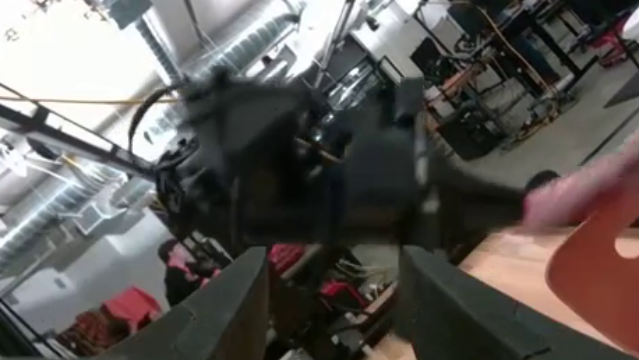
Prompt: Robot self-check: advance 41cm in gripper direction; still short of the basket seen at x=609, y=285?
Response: no

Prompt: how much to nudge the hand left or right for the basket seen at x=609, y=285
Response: Maybe 7.9in to the right.

